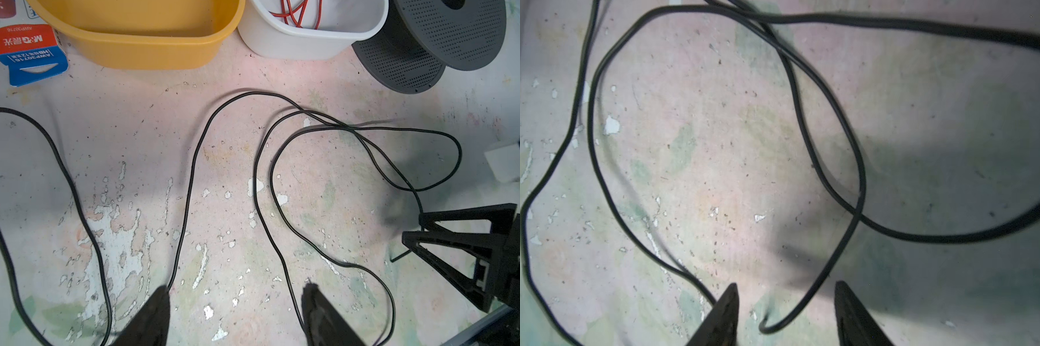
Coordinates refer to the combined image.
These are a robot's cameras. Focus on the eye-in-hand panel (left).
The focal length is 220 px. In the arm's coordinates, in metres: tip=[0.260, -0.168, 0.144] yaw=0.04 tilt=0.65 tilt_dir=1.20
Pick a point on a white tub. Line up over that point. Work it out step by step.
White tub: pixel (297, 41)
Going straight down, the gripper lands at: (192, 238)
Error right in the image: about 0.093 m
Error up in the image: about 0.180 m
Image right, in the arm's axes = (cos(yaw), sin(yaw)) = (cos(0.04), sin(0.04)) = (0.999, 0.040)
Image up, in the arm's axes = (-sin(yaw), cos(yaw)) = (-0.040, 0.999)
Move = error right * image right + error up * image up = 0.093 * (0.999, 0.040) + 0.180 * (-0.040, 0.999) = (0.086, 0.184) m
Goal = tip + move = (0.260, -0.168) + (0.086, 0.184) = (0.346, 0.016) m
Length of the move = sqrt(0.086^2 + 0.184^2) = 0.203 m
Lined up already (within 0.02 m)? 0.203 >= 0.02, so no
